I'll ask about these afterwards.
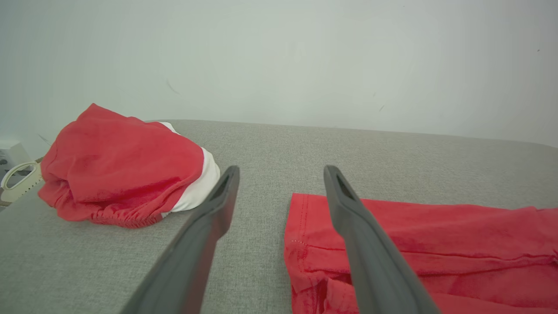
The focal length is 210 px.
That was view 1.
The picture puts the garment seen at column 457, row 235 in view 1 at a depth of 17.4 centimetres.
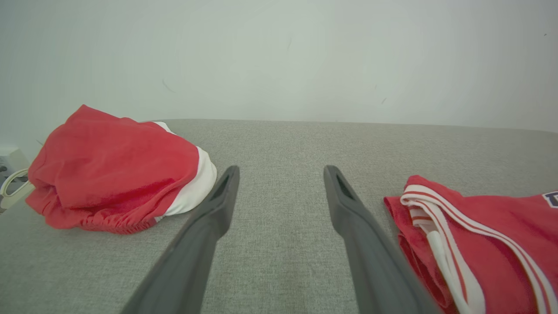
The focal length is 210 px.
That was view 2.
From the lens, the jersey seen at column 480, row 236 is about 16.1 centimetres away.
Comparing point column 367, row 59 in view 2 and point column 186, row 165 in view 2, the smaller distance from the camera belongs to point column 186, row 165 in view 2.
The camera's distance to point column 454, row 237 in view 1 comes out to 17.3 centimetres.
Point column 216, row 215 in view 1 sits 7.6 centimetres from the camera.
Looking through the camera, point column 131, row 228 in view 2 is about 17.7 centimetres away.
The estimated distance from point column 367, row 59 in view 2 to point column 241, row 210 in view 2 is 46.8 centimetres.
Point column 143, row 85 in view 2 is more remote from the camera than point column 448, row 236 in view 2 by 37.0 centimetres.
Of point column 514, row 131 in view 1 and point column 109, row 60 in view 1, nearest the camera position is point column 109, row 60 in view 1.
